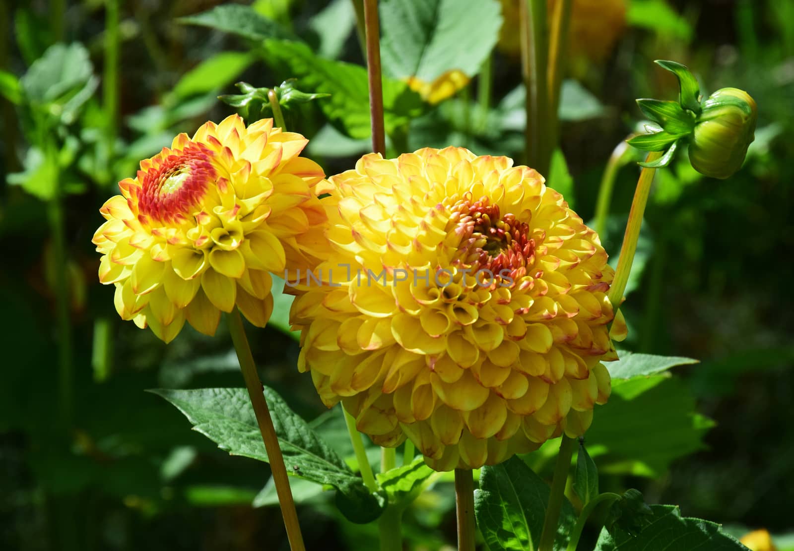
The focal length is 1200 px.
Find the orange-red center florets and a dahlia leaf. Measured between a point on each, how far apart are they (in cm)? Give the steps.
Orange-red center florets: pixel (496, 240), depth ≈ 29.4 cm
Dahlia leaf: pixel (290, 431), depth ≈ 33.9 cm
Offset in the image plane ≈ 7.6 cm
Depth offset = 33.9 - 29.4 = 4.5 cm
Straight-line distance = √(offset in the image plane² + depth offset²) = √(7.6² + 4.5²) = 8.8 cm
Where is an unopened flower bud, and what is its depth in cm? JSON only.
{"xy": [723, 133], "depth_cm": 28.1}
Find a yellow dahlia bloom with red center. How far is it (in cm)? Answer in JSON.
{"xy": [457, 307], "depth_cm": 29.0}
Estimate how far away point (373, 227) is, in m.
0.28
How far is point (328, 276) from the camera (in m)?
0.28
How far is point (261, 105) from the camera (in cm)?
31.7
